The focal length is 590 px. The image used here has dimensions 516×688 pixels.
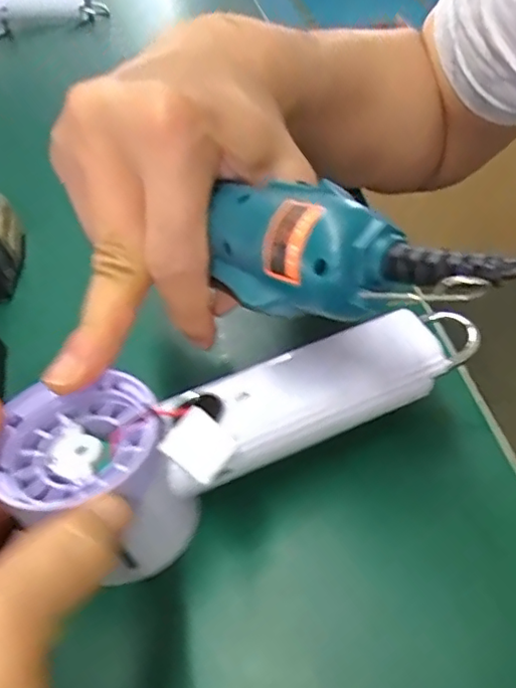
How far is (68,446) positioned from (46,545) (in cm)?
7.2

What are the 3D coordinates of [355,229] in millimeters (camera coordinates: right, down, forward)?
(30, -33, 180)

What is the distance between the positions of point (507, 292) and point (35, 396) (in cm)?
42.7

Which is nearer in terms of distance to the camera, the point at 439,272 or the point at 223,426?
the point at 439,272

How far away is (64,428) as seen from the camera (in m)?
0.227

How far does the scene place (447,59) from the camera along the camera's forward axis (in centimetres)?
37.5

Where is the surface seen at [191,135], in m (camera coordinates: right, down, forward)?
(-0.022, -0.071, 0.216)

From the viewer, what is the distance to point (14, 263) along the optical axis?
1.328ft

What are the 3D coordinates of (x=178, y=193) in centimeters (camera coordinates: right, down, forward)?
(-2.7, -5.2, 21.7)

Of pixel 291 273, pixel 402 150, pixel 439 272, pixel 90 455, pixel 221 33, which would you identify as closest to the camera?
pixel 439 272

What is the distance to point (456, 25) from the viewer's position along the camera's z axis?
1.205ft

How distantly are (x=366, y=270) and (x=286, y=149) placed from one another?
91 mm

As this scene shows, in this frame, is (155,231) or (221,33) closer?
(155,231)

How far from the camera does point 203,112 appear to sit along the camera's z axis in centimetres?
22.0

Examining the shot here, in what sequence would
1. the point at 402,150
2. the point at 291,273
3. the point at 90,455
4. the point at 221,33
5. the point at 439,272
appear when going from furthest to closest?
1. the point at 402,150
2. the point at 221,33
3. the point at 90,455
4. the point at 291,273
5. the point at 439,272

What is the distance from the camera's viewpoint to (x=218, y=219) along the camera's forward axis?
0.731 ft

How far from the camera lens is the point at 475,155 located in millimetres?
428

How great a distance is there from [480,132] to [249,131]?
0.249m

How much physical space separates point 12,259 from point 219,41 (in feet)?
0.687

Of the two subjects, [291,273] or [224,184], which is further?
[224,184]

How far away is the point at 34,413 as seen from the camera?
0.227 meters

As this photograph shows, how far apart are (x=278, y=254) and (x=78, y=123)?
0.283 ft

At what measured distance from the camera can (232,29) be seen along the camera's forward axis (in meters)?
0.277
